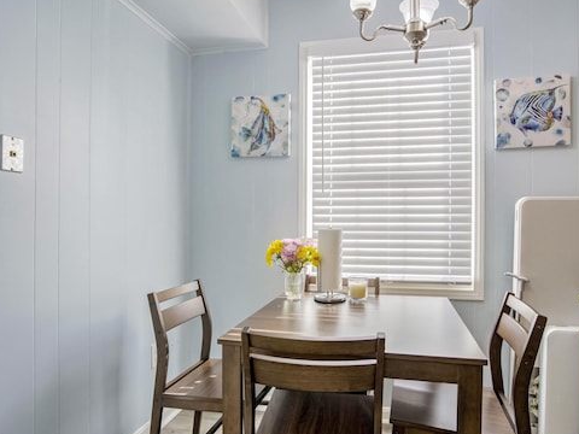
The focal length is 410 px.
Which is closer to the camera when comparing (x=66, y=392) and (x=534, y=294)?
(x=66, y=392)

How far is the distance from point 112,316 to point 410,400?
145 cm

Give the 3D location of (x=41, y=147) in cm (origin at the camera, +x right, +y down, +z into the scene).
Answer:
(-98, -28, 164)

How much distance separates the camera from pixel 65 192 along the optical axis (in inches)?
69.2

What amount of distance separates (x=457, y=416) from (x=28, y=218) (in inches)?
66.0

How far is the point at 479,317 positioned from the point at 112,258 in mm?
2056

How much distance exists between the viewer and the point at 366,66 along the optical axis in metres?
2.53

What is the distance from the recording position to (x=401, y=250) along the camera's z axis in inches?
97.9

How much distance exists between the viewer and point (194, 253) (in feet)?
9.20

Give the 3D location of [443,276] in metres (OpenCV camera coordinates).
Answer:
(0.93, 0.36, 2.42)

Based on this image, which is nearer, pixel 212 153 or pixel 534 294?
pixel 534 294

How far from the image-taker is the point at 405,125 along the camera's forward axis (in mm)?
2471

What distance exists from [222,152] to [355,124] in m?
0.90

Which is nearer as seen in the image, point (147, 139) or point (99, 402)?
point (99, 402)

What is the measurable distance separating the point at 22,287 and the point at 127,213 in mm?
697

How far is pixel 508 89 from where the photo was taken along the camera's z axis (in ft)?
7.46

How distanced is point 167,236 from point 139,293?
0.41 metres

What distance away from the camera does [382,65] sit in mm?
2505

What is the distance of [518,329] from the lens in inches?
59.3

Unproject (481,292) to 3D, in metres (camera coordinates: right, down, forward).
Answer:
(1.13, 0.44, 2.34)

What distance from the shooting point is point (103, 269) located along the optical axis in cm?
198

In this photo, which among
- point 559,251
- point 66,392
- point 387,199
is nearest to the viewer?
point 66,392

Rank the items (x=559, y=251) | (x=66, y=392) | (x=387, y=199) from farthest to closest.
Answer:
(x=387, y=199)
(x=559, y=251)
(x=66, y=392)
